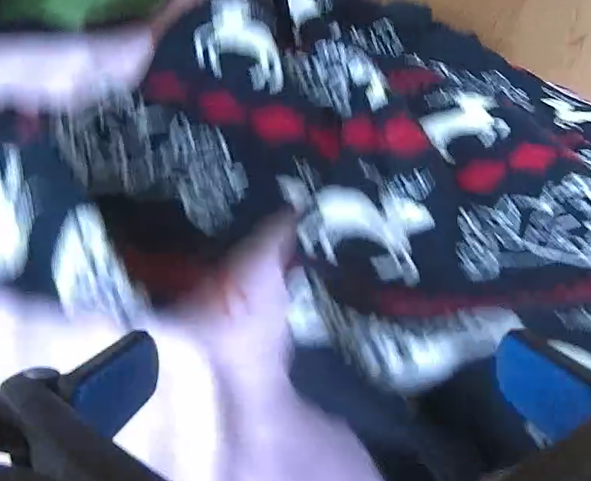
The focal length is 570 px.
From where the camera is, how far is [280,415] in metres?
0.214

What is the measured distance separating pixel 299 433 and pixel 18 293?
125mm

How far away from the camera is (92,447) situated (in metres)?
0.074

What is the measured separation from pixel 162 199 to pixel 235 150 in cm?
5.2

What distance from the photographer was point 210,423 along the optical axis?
0.673ft

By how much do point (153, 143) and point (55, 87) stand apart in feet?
0.318

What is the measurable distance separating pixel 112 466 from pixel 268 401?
15.1 centimetres

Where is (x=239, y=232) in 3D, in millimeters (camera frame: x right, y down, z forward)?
(-25, -3, 252)

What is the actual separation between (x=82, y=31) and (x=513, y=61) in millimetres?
431

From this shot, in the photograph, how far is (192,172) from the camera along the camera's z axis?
0.255 m

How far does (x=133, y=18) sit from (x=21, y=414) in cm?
31.8

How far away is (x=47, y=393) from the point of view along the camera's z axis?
0.089 metres

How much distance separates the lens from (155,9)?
1.119ft

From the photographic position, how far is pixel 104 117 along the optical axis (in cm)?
25.4

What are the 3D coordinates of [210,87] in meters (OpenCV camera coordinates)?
(-0.046, -0.081, 0.295)

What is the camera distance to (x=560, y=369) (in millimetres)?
109

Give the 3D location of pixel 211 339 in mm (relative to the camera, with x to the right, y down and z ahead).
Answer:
(-33, 40, 226)

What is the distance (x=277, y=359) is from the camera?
9.05 inches
